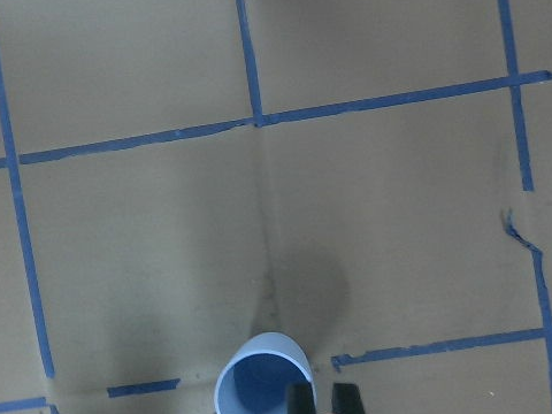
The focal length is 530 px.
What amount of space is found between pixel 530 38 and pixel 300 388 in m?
0.46

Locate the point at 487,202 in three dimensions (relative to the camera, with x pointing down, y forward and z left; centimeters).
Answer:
(-0.4, 49.5, -19.8)

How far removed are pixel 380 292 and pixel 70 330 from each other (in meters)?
0.30

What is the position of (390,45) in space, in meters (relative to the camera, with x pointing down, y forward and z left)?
(-0.151, 0.499, -0.107)

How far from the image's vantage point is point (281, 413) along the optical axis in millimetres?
464

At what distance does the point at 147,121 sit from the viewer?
1.694ft

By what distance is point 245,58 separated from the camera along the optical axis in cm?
50.9

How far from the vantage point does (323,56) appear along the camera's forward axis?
50.4cm

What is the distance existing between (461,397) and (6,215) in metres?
0.48

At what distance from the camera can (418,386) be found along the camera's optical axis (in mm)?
502

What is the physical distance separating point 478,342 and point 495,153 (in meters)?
0.18

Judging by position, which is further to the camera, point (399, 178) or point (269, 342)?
point (399, 178)

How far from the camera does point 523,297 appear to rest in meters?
0.49

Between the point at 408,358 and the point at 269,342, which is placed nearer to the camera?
the point at 269,342

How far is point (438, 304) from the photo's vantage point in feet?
1.64

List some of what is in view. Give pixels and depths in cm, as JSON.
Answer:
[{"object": "cup", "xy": [265, 391], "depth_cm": 49.7}]

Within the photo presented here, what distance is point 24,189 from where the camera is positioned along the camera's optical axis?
1.725 feet
